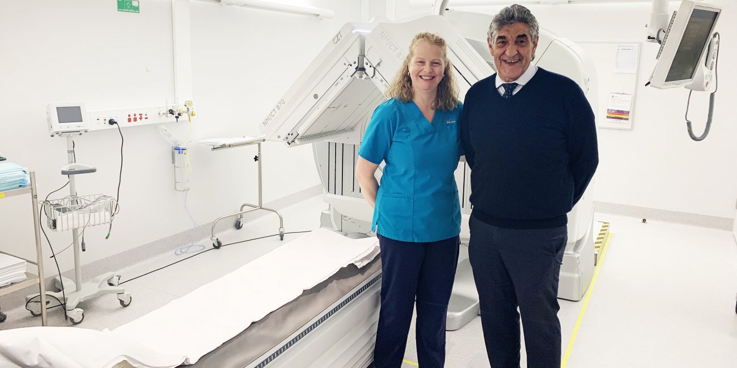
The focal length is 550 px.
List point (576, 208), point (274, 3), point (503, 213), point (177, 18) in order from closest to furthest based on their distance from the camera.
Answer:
point (503, 213), point (576, 208), point (177, 18), point (274, 3)

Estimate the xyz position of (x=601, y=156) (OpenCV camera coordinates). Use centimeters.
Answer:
(224, -26, 534)

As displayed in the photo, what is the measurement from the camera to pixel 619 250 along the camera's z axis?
14.2 ft

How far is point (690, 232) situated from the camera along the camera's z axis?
4820mm

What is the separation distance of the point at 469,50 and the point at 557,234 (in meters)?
0.99

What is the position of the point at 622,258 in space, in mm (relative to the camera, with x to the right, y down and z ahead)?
(1902, 559, 4156)

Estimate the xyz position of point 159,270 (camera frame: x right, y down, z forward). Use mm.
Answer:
(-1421, 590, 3762)

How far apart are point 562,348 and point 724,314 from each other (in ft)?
3.88

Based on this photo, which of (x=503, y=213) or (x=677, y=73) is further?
(x=677, y=73)

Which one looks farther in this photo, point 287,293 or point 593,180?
point 593,180

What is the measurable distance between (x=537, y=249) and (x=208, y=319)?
1.13m

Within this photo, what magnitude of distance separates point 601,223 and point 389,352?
3256 mm

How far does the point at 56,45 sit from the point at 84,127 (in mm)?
518

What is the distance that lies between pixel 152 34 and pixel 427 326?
2823 mm

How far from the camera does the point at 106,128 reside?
3.49 m

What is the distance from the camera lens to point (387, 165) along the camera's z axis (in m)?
2.14

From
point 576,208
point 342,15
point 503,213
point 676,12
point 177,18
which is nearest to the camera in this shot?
point 503,213

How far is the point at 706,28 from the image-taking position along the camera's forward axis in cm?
261

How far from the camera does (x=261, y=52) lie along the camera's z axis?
4871mm

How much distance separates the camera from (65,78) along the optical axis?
10.8 ft

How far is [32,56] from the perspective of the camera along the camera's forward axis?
312 cm

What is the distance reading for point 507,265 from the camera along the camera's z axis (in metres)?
1.98

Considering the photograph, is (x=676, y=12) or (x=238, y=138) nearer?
(x=676, y=12)
